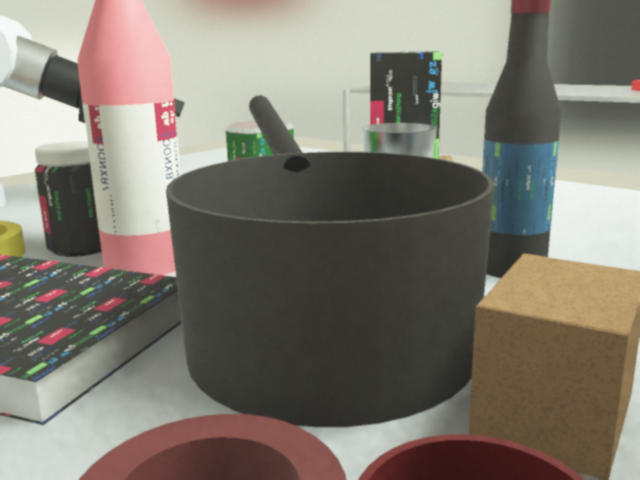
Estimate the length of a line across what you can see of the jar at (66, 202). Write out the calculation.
Real span ≈ 11.0 cm
Opposite edges: (59, 142), (74, 256)
Span in the image = √((74 - 59)² + (256 - 142)²) = 115 px
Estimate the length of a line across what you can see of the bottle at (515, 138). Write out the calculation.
Real span ≈ 5.9 cm
Opposite edges: (484, 136), (558, 141)
Span in the image = √((558 - 484)² + (141 - 136)²) = 74 px
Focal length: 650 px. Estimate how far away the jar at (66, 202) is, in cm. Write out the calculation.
Depth = focal length × real span / span in the image = 650 × 11.0 / 115 = 62.2 cm
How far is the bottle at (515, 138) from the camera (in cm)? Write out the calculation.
Depth = focal length × real span / span in the image = 650 × 5.9 / 74 = 51.8 cm
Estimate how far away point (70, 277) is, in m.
0.495
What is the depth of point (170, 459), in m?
0.294
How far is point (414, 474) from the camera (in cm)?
20.7
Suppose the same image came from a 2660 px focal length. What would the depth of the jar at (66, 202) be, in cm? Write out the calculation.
Depth = focal length × real span / span in the image = 2660 × 11.0 / 115 = 254.4 cm
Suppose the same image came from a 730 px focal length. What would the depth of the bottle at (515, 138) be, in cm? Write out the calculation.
Depth = focal length × real span / span in the image = 730 × 5.9 / 74 = 58.2 cm
